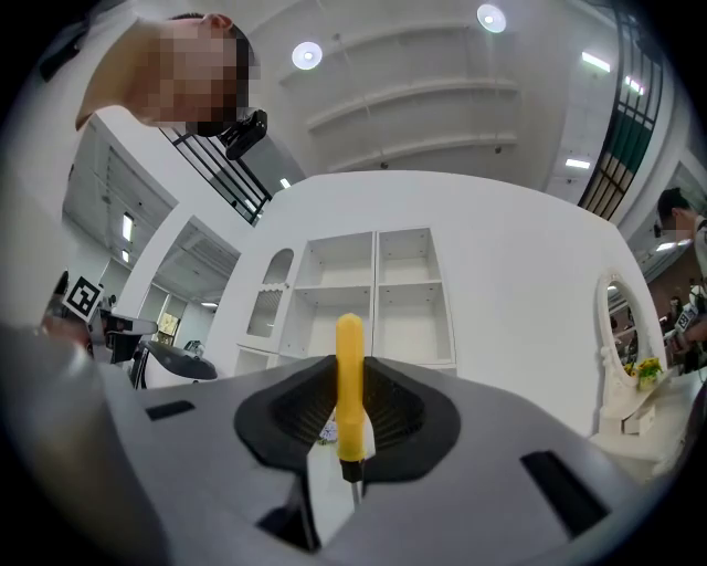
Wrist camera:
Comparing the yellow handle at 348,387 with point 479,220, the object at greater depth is point 479,220.
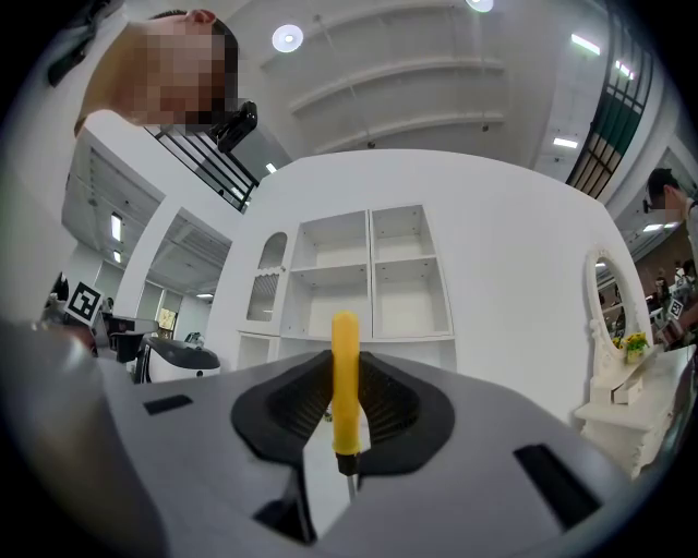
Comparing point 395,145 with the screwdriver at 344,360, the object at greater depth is point 395,145.
